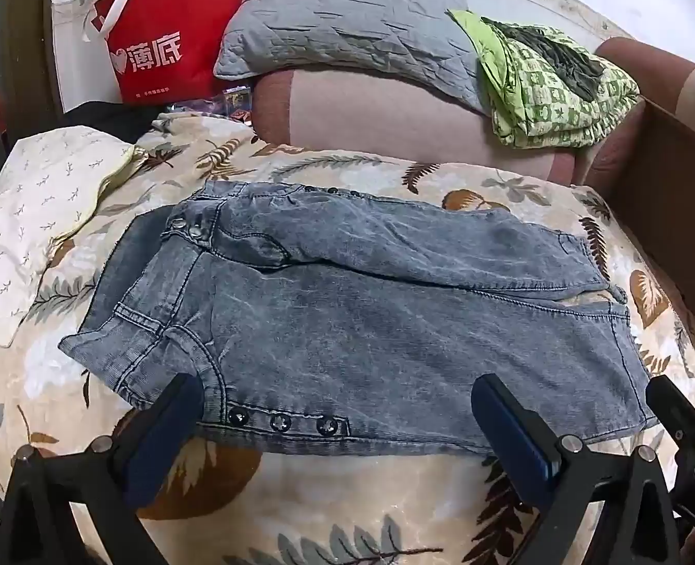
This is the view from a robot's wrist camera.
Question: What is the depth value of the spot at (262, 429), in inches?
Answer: 7.9 in

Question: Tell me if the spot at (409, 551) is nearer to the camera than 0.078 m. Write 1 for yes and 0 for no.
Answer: 0

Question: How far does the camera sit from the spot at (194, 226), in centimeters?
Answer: 31.7 cm

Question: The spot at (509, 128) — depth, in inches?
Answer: 21.7 in

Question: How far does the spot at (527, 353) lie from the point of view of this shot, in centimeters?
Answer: 28.4 cm

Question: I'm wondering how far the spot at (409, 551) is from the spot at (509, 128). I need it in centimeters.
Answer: 71.1 cm

